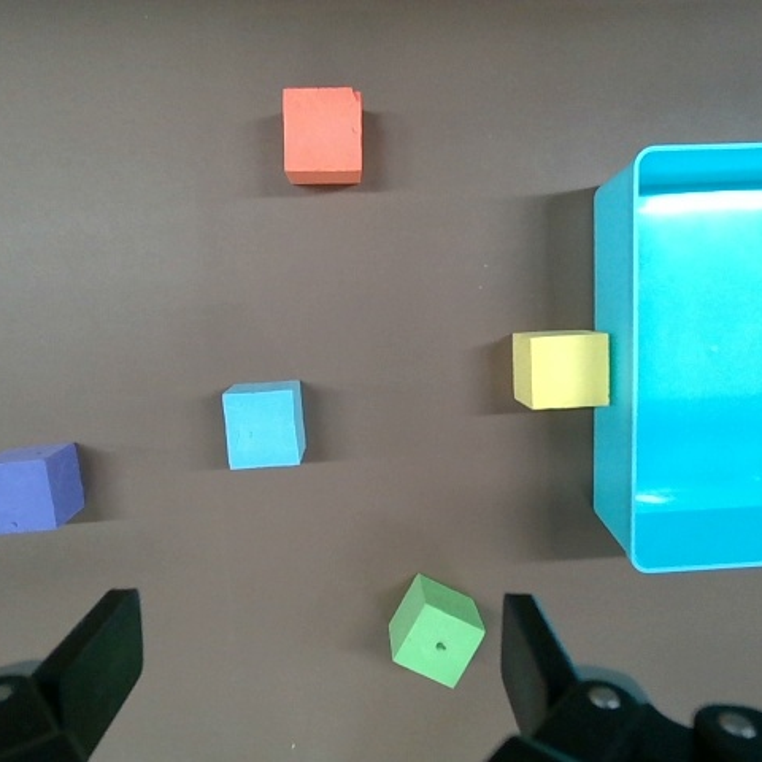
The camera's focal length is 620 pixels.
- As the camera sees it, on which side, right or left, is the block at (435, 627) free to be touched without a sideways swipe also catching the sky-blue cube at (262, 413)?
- right
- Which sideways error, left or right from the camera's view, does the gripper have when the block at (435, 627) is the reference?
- left
